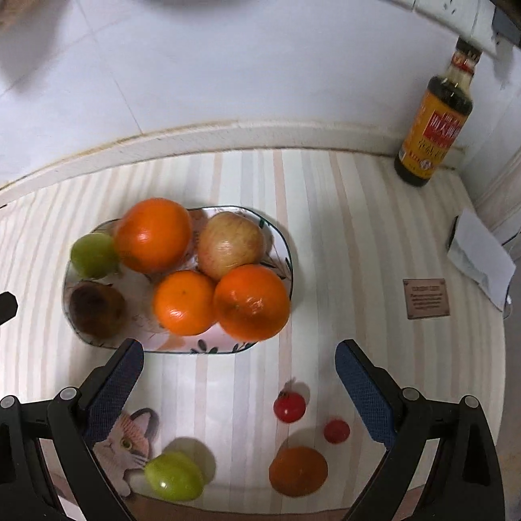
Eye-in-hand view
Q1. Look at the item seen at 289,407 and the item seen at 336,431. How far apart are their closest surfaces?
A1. 30 mm.

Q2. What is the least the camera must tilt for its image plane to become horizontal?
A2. 22 deg.

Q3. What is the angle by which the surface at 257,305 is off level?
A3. 16 deg.

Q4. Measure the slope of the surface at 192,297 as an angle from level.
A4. 16 deg.

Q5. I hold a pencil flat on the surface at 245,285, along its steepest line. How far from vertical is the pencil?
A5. 77 deg.

